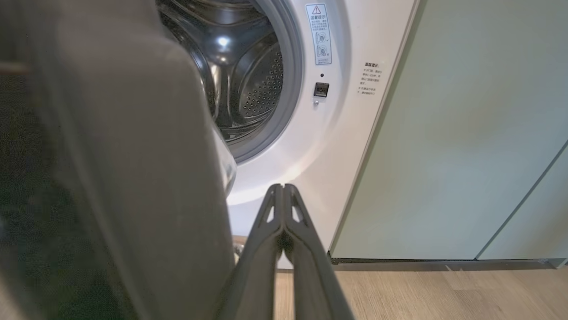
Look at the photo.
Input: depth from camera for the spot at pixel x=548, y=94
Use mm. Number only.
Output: 401
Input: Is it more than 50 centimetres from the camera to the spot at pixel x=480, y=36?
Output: no
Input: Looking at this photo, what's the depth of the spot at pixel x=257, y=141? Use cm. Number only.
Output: 43.3
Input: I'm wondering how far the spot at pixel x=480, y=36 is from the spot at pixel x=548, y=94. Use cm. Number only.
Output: 19.3
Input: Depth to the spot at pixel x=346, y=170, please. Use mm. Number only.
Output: 459
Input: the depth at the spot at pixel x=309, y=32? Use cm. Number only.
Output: 33.9
